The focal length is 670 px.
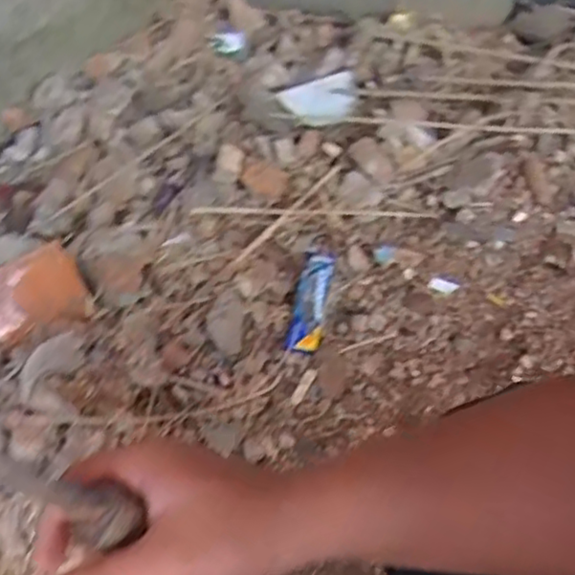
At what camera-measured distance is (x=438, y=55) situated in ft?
4.640

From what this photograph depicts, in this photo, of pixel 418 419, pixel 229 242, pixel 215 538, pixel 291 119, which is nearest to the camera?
pixel 215 538

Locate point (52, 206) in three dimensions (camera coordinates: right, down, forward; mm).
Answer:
(-388, -134, 1128)

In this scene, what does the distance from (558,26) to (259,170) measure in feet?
2.235

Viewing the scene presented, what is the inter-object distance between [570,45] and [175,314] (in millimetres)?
931

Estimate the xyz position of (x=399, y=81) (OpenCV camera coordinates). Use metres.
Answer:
(0.224, -0.411, 1.346)

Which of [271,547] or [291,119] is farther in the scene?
[291,119]

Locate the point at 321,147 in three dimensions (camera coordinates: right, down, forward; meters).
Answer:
(0.064, -0.258, 1.247)

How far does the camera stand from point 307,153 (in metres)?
1.258

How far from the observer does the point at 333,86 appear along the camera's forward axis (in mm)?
1321

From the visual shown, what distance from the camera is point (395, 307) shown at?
3.343 ft

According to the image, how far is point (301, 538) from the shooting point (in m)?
0.330

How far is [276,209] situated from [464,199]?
1.049 feet

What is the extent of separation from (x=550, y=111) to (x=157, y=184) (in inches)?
27.95

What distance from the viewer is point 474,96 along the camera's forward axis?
1.313 metres

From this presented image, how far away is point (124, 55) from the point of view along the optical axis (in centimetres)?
151.9

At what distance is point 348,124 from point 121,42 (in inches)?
23.90

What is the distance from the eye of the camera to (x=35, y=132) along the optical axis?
53.04 inches

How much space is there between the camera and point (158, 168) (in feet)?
4.182

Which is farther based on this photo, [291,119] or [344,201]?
[291,119]

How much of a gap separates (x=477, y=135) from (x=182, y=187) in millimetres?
529

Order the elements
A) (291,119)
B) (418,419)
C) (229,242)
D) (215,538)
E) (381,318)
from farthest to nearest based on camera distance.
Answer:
1. (291,119)
2. (229,242)
3. (381,318)
4. (418,419)
5. (215,538)

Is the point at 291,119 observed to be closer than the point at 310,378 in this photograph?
No
